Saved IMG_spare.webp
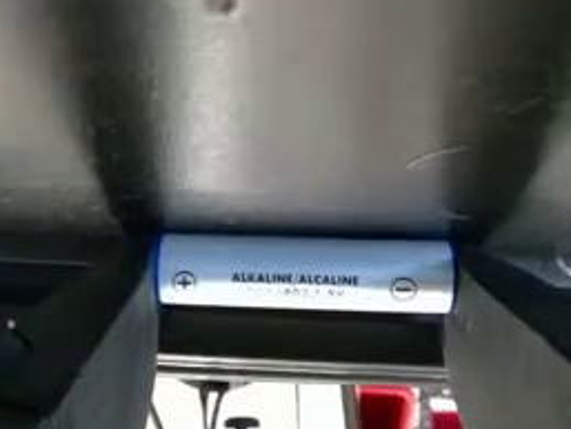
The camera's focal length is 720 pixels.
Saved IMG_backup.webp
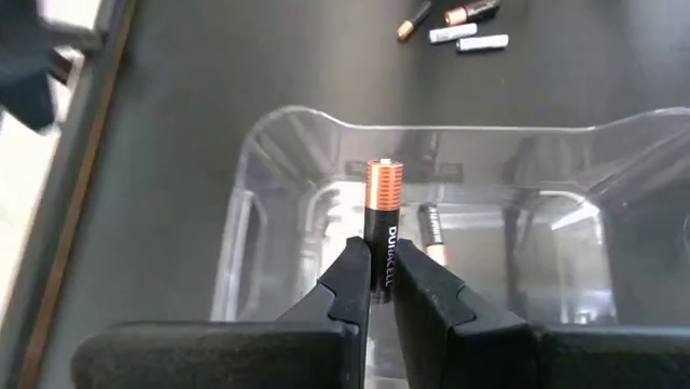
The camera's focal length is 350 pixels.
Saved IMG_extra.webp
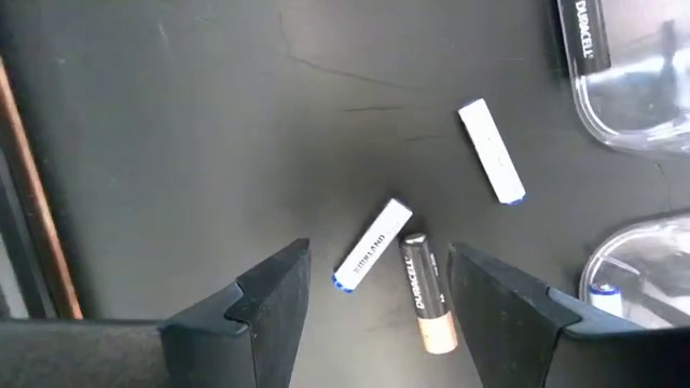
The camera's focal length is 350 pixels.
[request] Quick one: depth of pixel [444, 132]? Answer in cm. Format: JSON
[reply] {"estimate_cm": 14.5}
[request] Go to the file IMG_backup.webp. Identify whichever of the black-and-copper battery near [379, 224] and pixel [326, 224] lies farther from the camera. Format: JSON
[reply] {"estimate": "pixel [326, 224]"}
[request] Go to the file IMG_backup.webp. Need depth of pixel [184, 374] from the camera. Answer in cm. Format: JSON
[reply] {"estimate_cm": 3.6}
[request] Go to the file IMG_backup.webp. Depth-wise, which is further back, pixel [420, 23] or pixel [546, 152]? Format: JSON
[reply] {"estimate": "pixel [420, 23]"}
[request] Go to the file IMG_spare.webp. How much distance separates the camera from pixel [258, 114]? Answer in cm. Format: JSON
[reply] {"estimate_cm": 6.7}
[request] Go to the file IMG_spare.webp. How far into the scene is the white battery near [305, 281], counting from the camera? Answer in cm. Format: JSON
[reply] {"estimate_cm": 10.1}
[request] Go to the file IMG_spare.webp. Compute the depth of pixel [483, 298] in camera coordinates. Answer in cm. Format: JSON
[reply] {"estimate_cm": 8.9}
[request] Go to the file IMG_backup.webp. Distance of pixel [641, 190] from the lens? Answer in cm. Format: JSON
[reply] {"estimate_cm": 27.3}
